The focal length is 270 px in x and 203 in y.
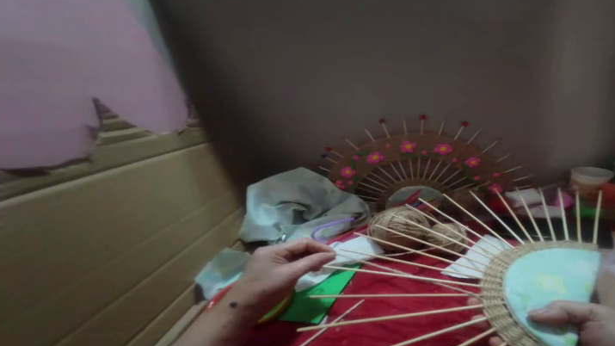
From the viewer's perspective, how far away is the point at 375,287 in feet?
1.07

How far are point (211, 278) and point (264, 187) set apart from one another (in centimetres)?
20.5

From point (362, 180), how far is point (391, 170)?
0.215 ft

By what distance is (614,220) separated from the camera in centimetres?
27.4

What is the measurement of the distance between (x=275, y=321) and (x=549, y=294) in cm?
30.3

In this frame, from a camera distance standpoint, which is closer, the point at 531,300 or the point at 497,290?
the point at 531,300

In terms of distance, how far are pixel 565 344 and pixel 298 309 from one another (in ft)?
0.94

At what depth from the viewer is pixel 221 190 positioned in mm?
527

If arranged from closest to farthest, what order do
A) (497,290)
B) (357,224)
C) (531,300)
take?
(531,300) < (497,290) < (357,224)

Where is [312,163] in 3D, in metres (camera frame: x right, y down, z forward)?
(0.012, -0.025, 0.576)

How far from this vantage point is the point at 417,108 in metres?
0.47

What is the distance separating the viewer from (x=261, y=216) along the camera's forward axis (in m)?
0.51

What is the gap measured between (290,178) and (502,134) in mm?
403

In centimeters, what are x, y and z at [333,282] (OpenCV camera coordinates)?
(3.0, 19.8, 36.6)

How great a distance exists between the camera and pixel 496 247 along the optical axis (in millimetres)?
325

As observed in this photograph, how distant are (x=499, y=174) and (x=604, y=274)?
279 mm

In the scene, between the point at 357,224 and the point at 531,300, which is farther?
the point at 357,224

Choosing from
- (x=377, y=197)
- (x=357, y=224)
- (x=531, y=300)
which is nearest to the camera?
(x=531, y=300)

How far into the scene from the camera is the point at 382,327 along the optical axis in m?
0.26

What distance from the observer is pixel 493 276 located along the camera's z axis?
0.20m

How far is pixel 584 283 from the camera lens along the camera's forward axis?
0.16m

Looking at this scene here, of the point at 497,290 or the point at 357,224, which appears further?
the point at 357,224

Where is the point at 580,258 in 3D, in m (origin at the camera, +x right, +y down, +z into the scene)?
(0.253, 0.105, 0.183)
